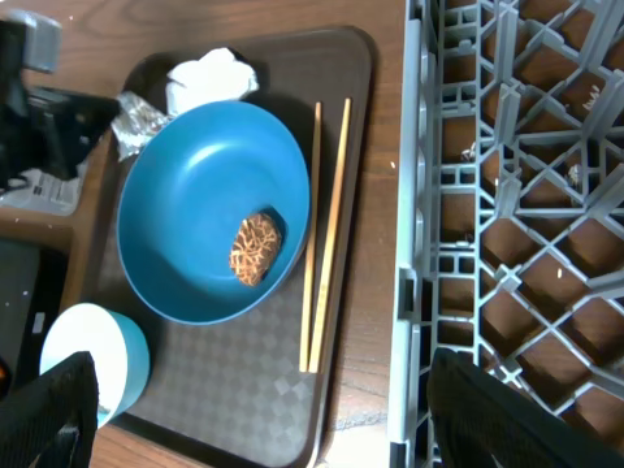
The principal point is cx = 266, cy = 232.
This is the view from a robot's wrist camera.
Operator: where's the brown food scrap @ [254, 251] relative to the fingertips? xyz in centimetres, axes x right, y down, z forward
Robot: -1.1, -1.8, 27.4
